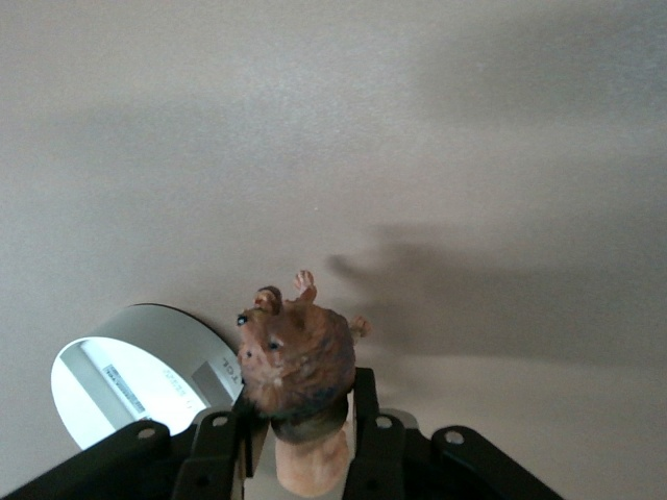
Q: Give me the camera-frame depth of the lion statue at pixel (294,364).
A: The lion statue at pixel (294,364) sits about 11.4 cm away.
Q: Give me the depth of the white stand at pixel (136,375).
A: The white stand at pixel (136,375) sits about 21.3 cm away.
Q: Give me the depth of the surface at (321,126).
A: The surface at (321,126) sits about 17.2 cm away.
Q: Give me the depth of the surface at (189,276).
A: The surface at (189,276) sits about 22.3 cm away.
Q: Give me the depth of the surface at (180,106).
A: The surface at (180,106) sits about 18.7 cm away.
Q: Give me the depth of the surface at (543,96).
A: The surface at (543,96) sits about 14.5 cm away.
